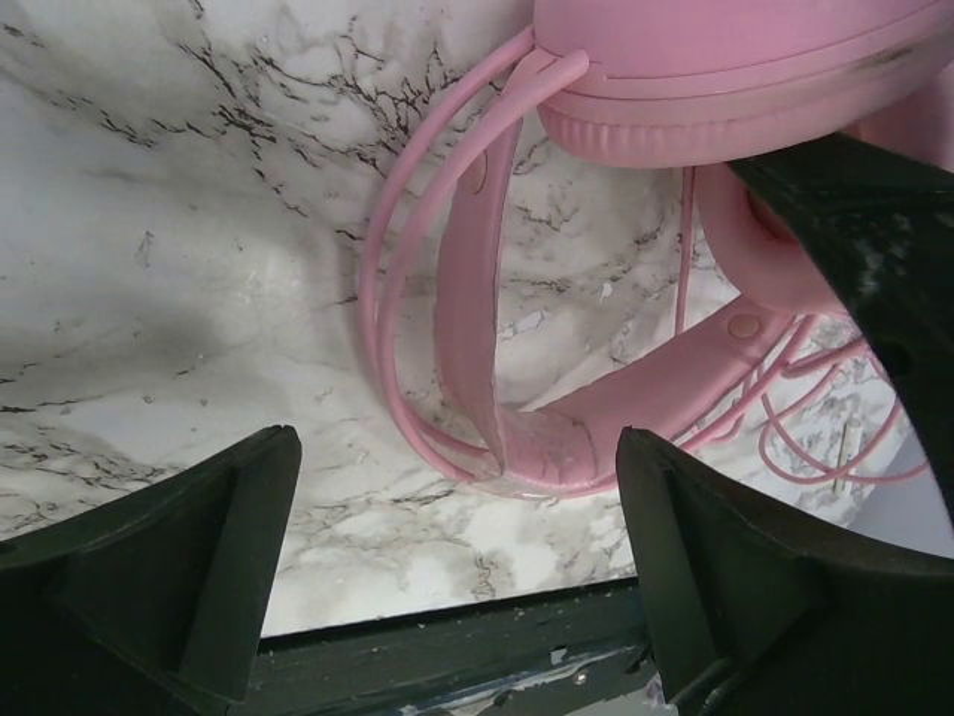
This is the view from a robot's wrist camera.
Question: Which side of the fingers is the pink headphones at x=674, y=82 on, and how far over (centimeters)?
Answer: Estimate: 4.7 cm right.

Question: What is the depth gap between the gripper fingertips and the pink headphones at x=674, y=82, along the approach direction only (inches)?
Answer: The pink headphones at x=674, y=82 is 1.6 in ahead.

